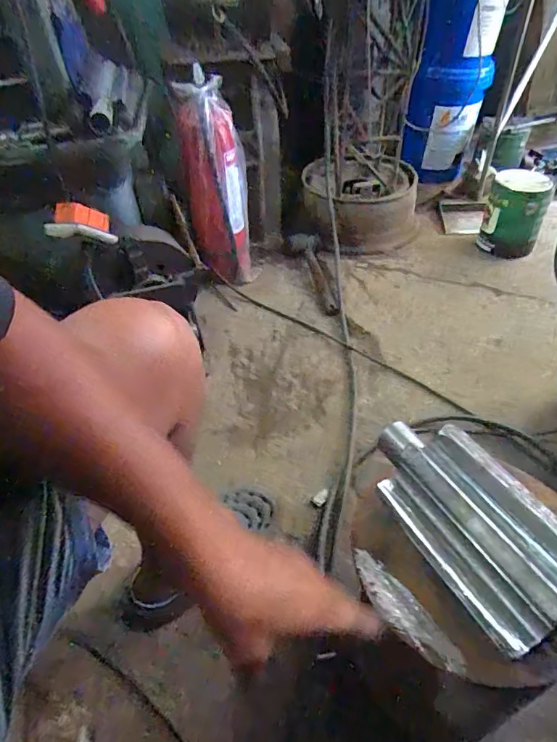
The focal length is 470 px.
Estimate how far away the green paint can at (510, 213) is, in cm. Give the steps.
Edges: (527, 169), (503, 258)
Real span ≈ 27.3 cm
Span in pixels = √((527 − 503)² + (258 − 169)²) = 92 px
Depth = focal length × real span ÷ span in pixels = 470 × 27.3 ÷ 92 = 139.5 cm
